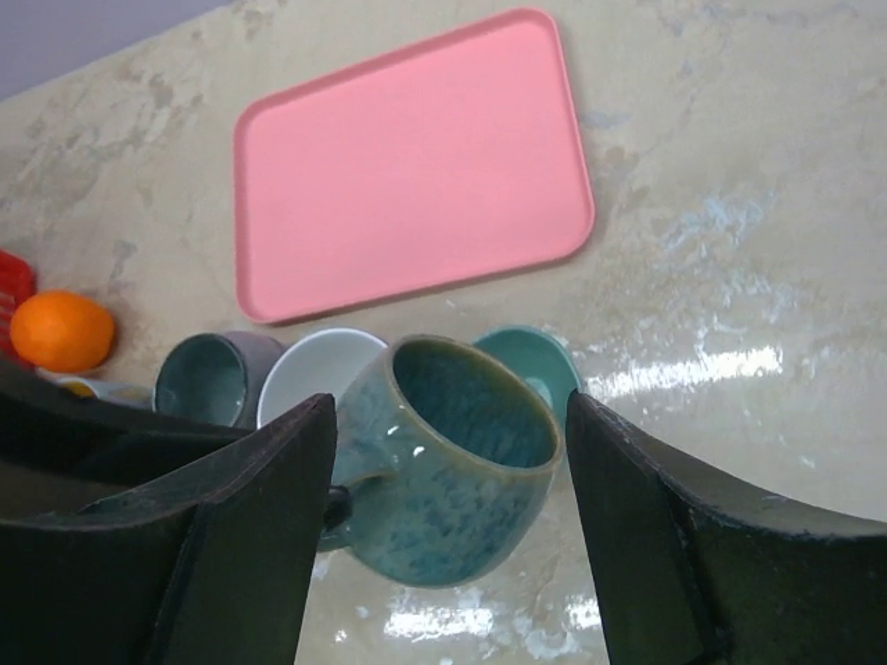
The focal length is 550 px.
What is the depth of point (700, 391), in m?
0.357
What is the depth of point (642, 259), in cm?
38.4
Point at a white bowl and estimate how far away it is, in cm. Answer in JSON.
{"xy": [312, 366], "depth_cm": 37.6}
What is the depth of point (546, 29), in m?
0.437
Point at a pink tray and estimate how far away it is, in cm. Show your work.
Position in the image: (417, 166)
Endpoints: (234, 204), (578, 124)
Size in the image = √((578 - 234)² + (204 - 124)²) = 353 px
Real size ≈ 30.9 cm
Depth = focal length · real size / size in the image = 550 · 30.9 / 353 = 48.1 cm
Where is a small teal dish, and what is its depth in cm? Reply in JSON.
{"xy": [548, 363], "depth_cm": 35.1}
